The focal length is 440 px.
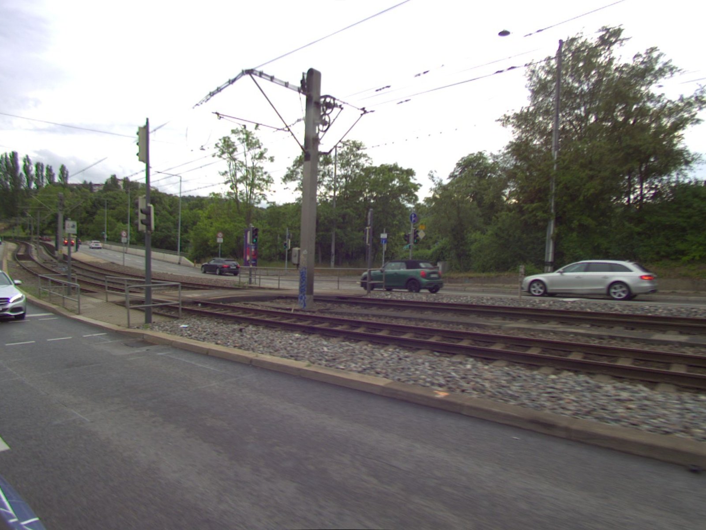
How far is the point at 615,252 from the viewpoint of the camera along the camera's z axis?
2085 cm

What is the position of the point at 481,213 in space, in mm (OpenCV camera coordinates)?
(7845, -3031, 27070)

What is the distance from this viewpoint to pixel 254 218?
173ft

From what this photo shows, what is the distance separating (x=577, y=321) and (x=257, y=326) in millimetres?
7212

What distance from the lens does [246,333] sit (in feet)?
31.4

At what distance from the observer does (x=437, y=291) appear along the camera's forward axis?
1754 cm

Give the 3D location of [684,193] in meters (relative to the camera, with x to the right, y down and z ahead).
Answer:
(14.76, -3.11, 19.96)

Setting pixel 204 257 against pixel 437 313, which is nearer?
pixel 437 313

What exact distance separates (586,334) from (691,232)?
15022 millimetres

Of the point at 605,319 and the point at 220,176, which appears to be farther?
the point at 220,176

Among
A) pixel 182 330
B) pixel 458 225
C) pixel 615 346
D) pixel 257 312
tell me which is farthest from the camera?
pixel 458 225

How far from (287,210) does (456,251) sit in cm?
3124

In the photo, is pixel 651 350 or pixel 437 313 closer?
pixel 651 350

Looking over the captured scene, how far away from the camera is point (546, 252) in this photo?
23.4m

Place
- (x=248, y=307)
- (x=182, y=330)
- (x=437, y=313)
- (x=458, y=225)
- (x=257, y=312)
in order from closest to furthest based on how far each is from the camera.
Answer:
(x=182, y=330) < (x=437, y=313) < (x=257, y=312) < (x=248, y=307) < (x=458, y=225)

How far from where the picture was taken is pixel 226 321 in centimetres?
1165

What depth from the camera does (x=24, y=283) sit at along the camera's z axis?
27135 mm

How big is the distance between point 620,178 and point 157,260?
173 ft

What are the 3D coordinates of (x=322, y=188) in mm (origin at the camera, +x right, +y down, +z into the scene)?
(-3161, -7680, 45247)

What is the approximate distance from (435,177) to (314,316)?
697 inches

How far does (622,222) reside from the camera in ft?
68.8

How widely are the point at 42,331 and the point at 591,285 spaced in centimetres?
1752

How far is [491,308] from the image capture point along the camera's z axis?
12478 millimetres
